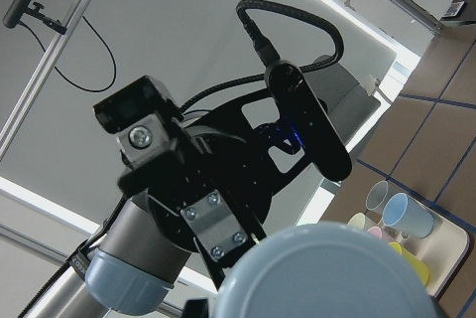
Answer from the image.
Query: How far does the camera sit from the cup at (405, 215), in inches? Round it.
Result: Roughly 37 in
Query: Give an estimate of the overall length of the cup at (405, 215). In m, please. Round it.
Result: Roughly 0.10 m
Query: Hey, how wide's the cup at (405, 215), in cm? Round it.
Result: Roughly 7 cm
